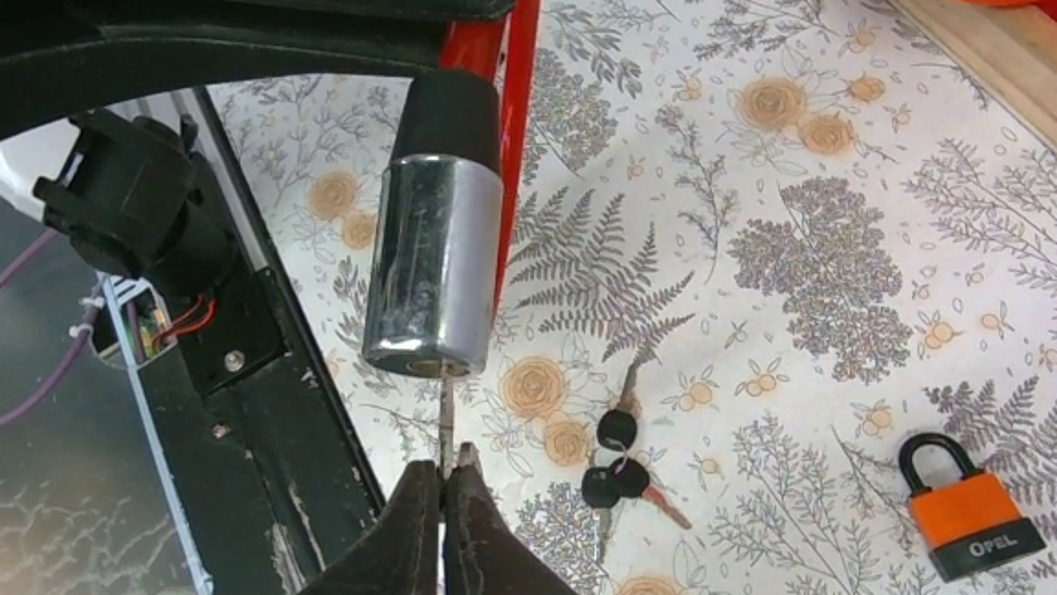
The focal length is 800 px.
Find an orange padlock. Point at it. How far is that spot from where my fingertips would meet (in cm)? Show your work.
Where the fingertips would meet: at (445, 479), depth: about 14.9 cm
Orange padlock: at (979, 537), depth: about 37.7 cm
Forward = object depth - fingertip depth = 37.7 - 14.9 = 22.8 cm
Right of the fingertips: about 25.5 cm
Down from the fingertips: about 5.6 cm
Total distance = sqrt(forward^2 + right^2 + down^2) = sqrt(22.8^2 + 25.5^2 + 5.6^2) = 34.7 cm
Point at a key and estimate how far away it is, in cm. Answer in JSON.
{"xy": [634, 482], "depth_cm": 44.9}
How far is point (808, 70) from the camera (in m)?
0.504
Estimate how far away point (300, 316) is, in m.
0.559
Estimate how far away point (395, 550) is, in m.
0.099
